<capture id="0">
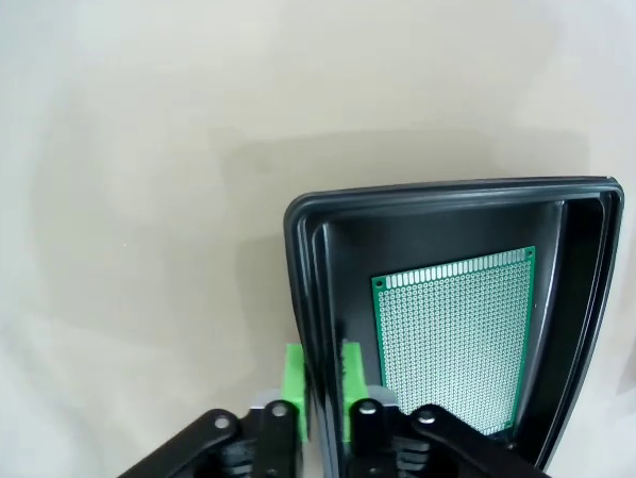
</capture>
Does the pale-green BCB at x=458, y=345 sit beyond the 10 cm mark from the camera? Yes.
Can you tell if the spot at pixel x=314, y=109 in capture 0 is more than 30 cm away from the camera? No.
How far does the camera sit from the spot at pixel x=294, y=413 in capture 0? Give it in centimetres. 10.0 cm.
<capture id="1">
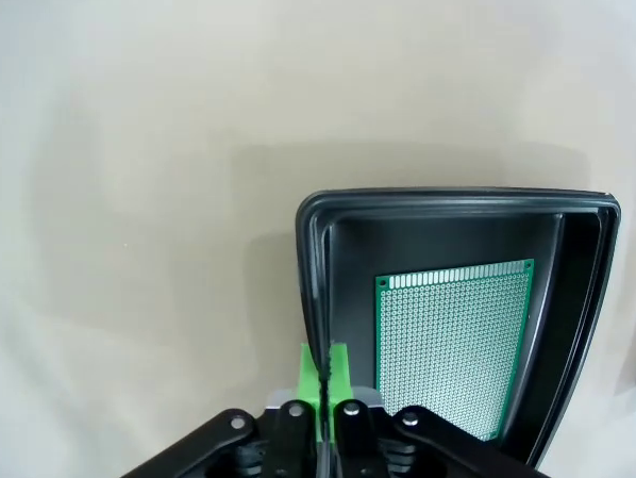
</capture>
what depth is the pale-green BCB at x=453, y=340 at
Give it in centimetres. 15.8 cm.
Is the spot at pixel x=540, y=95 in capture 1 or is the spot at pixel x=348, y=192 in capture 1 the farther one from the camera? The spot at pixel x=540, y=95 in capture 1.
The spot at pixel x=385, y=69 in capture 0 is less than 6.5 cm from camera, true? No.
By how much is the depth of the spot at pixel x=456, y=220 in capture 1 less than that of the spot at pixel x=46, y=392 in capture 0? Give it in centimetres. 2.1 cm.
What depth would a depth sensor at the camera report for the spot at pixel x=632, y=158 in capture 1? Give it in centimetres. 15.6 cm.
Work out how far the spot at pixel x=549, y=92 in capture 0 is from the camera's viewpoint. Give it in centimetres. 14.1 cm.
